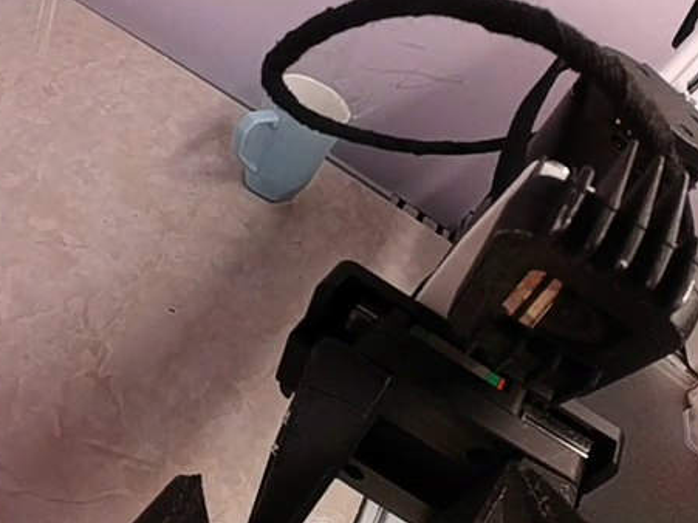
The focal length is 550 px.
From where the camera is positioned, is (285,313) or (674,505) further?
(674,505)

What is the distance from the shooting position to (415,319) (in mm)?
146

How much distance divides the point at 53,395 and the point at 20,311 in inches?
2.76

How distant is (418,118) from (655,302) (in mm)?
629

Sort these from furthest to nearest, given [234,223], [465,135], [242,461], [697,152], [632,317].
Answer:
[465,135]
[234,223]
[242,461]
[697,152]
[632,317]

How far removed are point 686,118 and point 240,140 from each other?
385 mm

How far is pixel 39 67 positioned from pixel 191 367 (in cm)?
39.5

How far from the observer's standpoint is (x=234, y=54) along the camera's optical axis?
70.1 cm

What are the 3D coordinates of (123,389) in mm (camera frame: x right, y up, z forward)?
(-157, -90, 352)

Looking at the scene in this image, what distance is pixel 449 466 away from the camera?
0.143 meters

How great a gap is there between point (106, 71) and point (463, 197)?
475mm

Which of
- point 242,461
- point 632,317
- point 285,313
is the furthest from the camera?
point 285,313

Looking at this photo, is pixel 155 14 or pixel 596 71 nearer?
pixel 596 71

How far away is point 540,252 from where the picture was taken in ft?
0.242

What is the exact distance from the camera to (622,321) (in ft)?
0.243

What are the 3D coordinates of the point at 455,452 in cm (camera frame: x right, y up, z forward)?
(2.8, -5.0, 13.6)

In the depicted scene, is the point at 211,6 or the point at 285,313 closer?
the point at 285,313

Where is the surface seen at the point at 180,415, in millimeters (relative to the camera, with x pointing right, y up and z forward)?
(-117, -108, 361)

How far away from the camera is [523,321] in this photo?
0.093m

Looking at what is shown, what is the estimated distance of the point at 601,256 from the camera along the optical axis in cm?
6.9

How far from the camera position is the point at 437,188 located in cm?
71.3

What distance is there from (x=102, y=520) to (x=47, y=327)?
0.144 metres

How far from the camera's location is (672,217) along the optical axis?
0.068 metres
